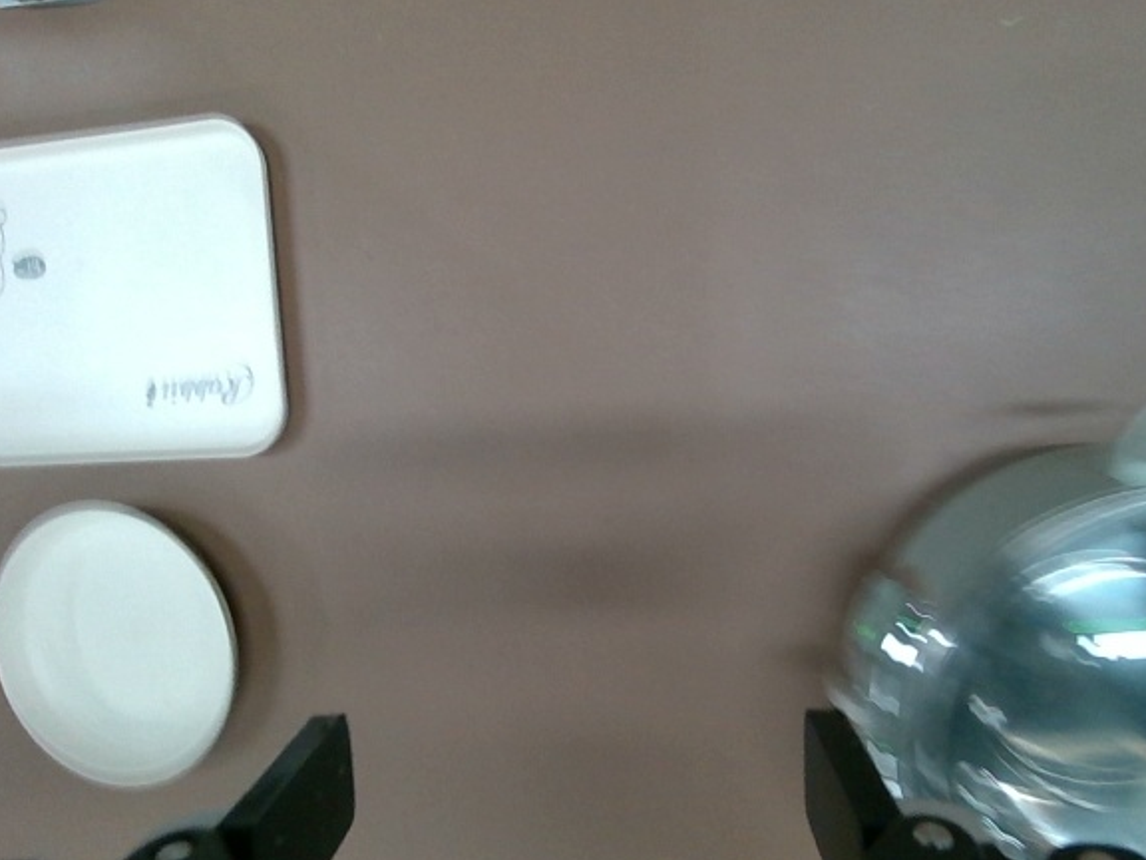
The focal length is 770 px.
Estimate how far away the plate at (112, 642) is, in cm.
56.0
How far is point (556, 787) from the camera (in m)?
0.497
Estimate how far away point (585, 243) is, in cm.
45.4
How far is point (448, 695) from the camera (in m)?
0.506
